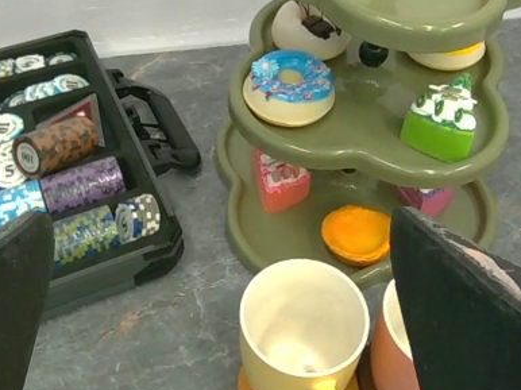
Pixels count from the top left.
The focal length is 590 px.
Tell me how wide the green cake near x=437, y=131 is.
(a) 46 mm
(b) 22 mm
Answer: (a)
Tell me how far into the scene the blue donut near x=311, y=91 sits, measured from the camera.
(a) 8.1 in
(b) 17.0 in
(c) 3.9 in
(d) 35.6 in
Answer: (b)
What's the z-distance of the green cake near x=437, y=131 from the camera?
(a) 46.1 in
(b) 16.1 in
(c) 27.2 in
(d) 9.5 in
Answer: (b)
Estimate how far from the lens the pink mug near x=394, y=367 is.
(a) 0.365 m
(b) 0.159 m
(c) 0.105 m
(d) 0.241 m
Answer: (a)
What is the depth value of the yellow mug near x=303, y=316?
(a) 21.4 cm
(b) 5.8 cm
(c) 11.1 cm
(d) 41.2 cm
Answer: (d)
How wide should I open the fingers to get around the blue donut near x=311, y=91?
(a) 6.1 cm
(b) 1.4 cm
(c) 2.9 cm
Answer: (a)
